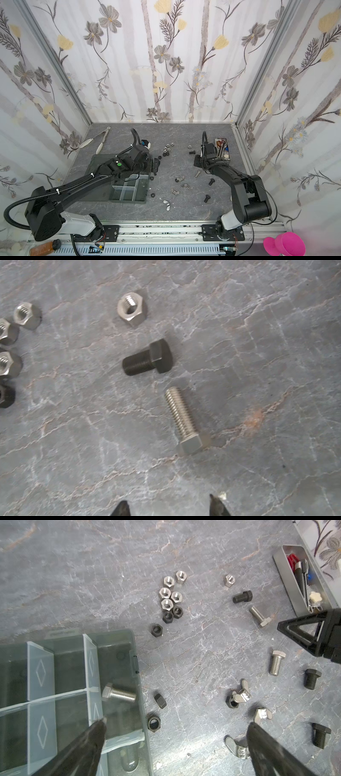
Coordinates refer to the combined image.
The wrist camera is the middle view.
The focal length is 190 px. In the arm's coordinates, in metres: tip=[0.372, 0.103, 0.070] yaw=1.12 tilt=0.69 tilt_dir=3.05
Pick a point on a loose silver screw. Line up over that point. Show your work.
Loose silver screw: pixel (186, 419)
Going straight down, the gripper lands at: (187, 484)
Offset right in the picture: about 0.003 m
Offset up in the picture: about 0.047 m
Picture right, in the arm's axes = (cos(yaw), sin(yaw)) = (cos(1.12), sin(1.12)) = (0.436, 0.900)
Picture up, in the arm's axes = (-sin(yaw), cos(yaw)) = (-0.900, 0.436)
Move = offset right * picture right + offset up * picture up = 0.003 * (0.436, 0.900) + 0.047 * (-0.900, 0.436) = (-0.041, 0.023) m
Goal = tip + move = (0.372, 0.103) + (-0.041, 0.023) = (0.331, 0.126) m
Length of the move = sqrt((-0.041)^2 + 0.023^2) = 0.047 m
Lined up to begin with (within 0.02 m)? 0.047 >= 0.02, so no
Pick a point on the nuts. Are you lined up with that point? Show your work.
Nuts: pixel (1, 359)
Going straight down, the gripper lands at: (187, 484)
Offset right in the picture: about -0.193 m
Offset up in the picture: about 0.112 m
Picture right, in the arm's axes = (cos(yaw), sin(yaw)) = (cos(1.12), sin(1.12)) = (0.436, 0.900)
Picture up, in the arm's axes = (-sin(yaw), cos(yaw)) = (-0.900, 0.436)
Move = offset right * picture right + offset up * picture up = -0.193 * (0.436, 0.900) + 0.112 * (-0.900, 0.436) = (-0.185, -0.125) m
Goal = tip + move = (0.372, 0.103) + (-0.185, -0.125) = (0.187, -0.022) m
Length of the move = sqrt((-0.185)^2 + (-0.125)^2) = 0.223 m
Lined up (within 0.02 m)? 0.223 >= 0.02, so no
